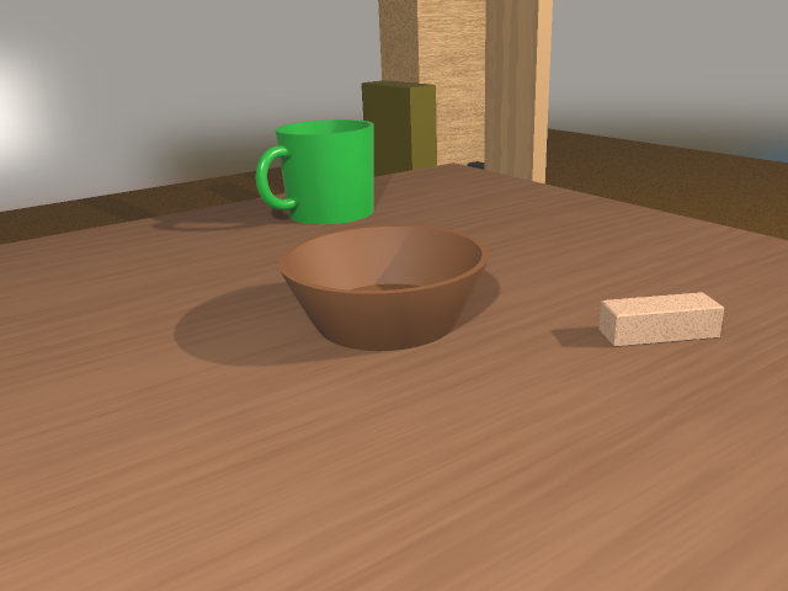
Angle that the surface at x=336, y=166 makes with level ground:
87 deg
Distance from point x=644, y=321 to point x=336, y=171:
322 millimeters
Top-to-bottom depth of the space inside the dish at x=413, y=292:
35 millimeters
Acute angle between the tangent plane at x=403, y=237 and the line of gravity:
21 deg
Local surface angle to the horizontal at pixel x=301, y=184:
87 deg
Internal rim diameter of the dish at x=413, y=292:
116 millimeters
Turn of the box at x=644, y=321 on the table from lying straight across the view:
6 deg
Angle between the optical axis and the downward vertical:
68 deg
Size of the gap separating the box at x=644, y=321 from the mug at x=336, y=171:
293 millimeters
